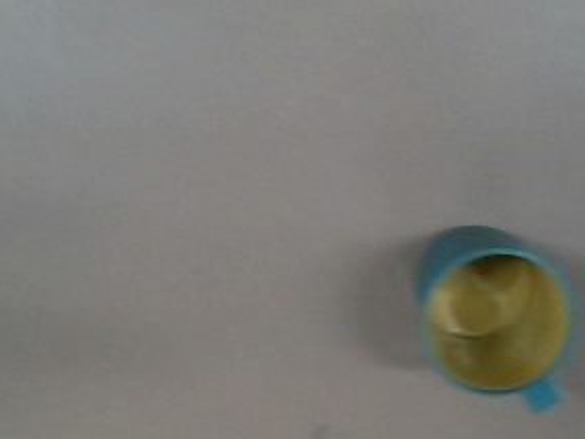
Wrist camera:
**I'd like the distance from the camera to point (516, 292). [millimeters] Reply in plain English.**
502 mm from the camera.

**Where along the depth axis is point (120, 193), counting from the camera, in millimeters? Reply in plain English.**
It's 535 mm away.

**Which is closer to the camera if you compare point (514, 382) and point (425, 405)? Reply in plain English.**
Closer: point (514, 382)

